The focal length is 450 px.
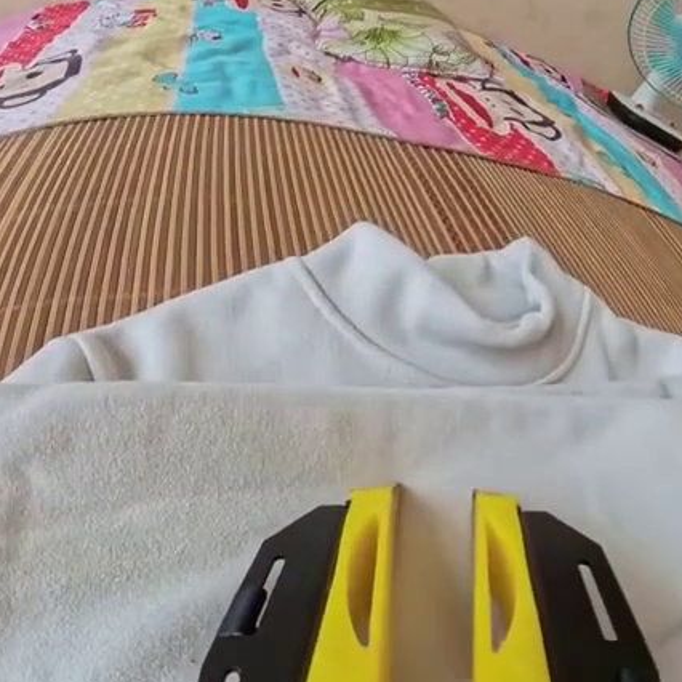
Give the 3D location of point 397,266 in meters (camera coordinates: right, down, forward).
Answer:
(0.030, -0.042, 0.257)

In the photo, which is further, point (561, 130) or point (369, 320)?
point (561, 130)

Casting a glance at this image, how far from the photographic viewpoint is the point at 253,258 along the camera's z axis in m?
0.324

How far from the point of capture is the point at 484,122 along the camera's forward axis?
0.695m

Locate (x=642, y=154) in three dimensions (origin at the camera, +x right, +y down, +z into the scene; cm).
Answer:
(65.8, -49.7, 90.6)

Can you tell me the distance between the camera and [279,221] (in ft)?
1.182

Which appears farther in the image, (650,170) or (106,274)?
(650,170)

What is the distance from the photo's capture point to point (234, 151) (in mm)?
424

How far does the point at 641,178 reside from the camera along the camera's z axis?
75.6cm

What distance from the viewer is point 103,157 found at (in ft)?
1.262

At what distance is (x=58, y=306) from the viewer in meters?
0.265

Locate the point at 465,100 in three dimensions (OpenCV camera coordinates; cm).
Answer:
(19.0, -43.6, 75.1)

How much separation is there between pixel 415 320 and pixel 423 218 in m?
0.204

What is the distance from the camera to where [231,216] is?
35.2 centimetres

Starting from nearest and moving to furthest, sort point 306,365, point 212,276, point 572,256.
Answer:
point 306,365 → point 212,276 → point 572,256

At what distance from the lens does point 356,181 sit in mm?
437

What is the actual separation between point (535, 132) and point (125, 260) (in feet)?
2.264

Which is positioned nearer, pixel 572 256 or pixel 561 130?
pixel 572 256

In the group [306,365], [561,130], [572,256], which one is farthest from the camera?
[561,130]

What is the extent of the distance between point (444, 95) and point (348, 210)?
499mm

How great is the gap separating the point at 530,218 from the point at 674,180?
28.14 inches

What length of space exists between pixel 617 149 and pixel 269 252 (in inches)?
34.55

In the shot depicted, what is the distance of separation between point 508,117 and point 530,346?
0.651 m
